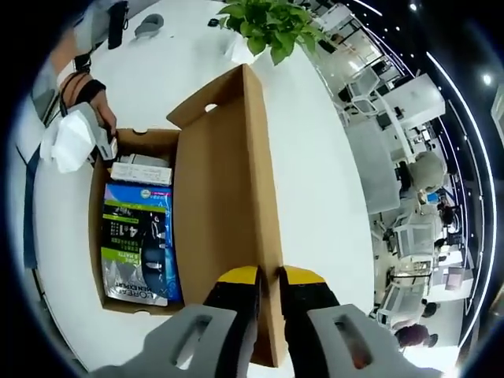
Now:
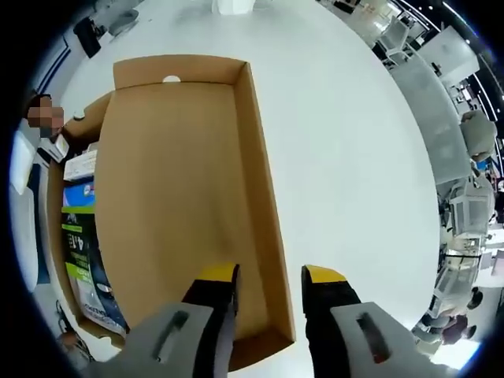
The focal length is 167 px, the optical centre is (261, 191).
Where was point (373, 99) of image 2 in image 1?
[325, 155]
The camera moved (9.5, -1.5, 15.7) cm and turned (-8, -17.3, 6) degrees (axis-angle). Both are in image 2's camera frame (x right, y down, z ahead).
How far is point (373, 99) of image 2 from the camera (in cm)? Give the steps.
Match in image 1: (325, 155)
Lens distortion: too large to triangulate
Estimated depth ≈ 27.3 cm
